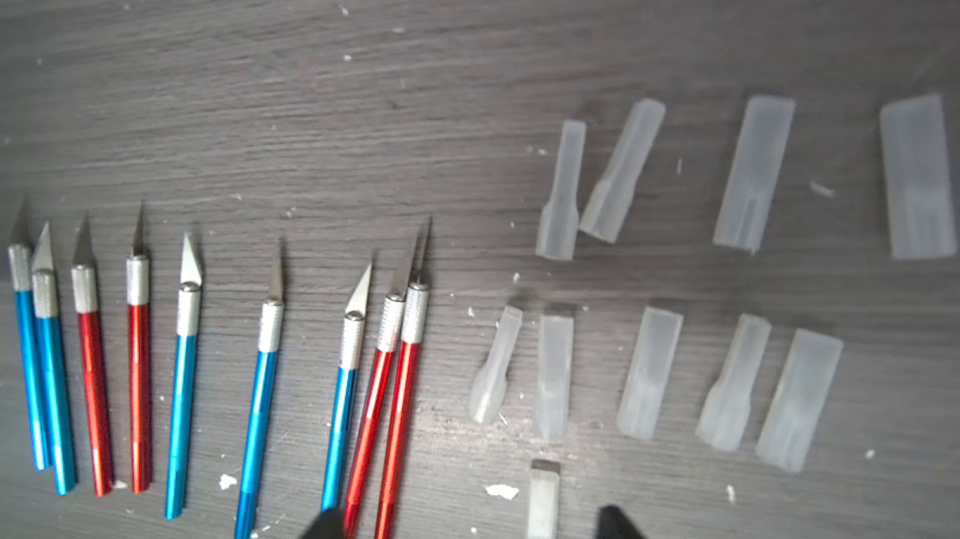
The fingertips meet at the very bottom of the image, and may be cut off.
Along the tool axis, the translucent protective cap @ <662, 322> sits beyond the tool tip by 0.06 meters.
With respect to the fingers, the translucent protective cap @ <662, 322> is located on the right.
